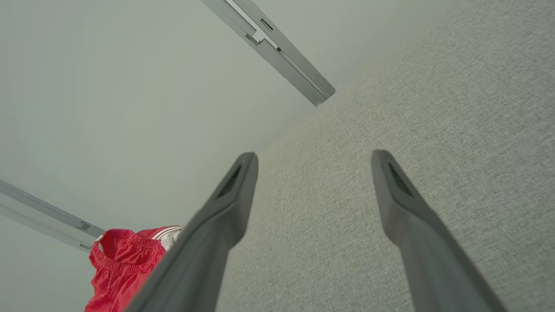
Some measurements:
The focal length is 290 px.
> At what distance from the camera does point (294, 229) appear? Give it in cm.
30.4 cm.
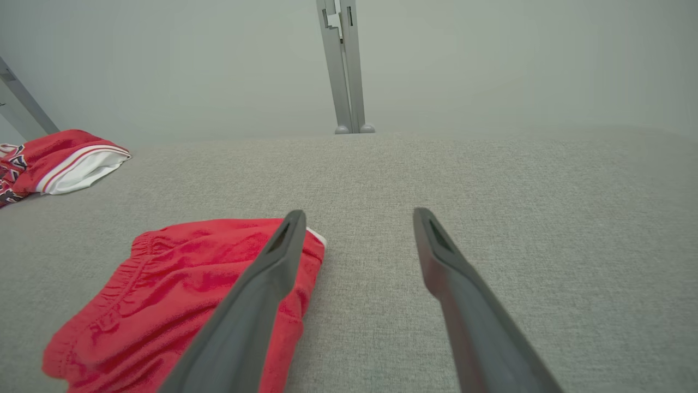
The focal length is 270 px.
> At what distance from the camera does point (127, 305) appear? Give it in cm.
16.6 cm.
